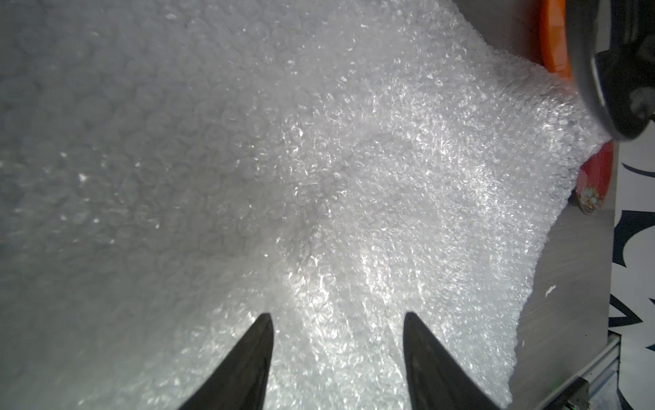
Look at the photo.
sensor-to-bubble wrap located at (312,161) distance: 0.14 m
left/right shift for the bubble wrap: 0.01 m left
